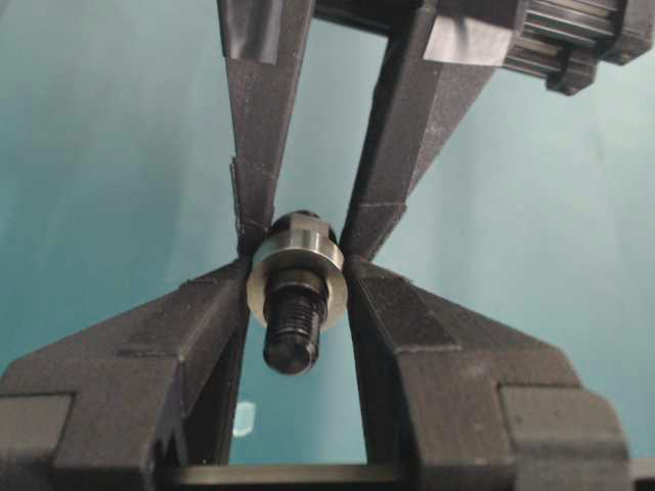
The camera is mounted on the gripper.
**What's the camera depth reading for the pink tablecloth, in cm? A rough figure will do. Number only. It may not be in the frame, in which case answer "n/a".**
n/a

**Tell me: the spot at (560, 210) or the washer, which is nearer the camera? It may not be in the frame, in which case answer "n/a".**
washer

